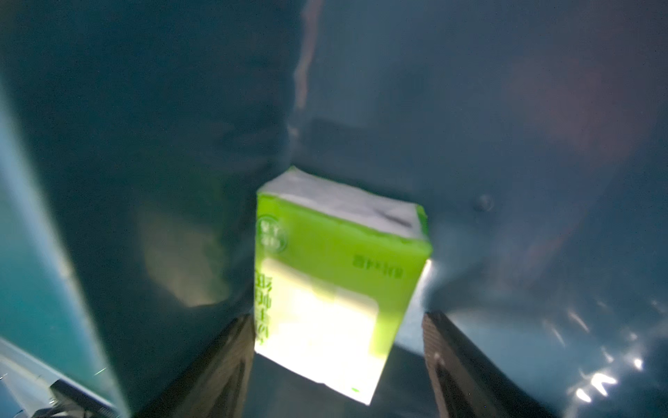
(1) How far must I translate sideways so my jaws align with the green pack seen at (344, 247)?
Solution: 0.003 m right
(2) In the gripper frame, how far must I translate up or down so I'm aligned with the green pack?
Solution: 0.047 m up
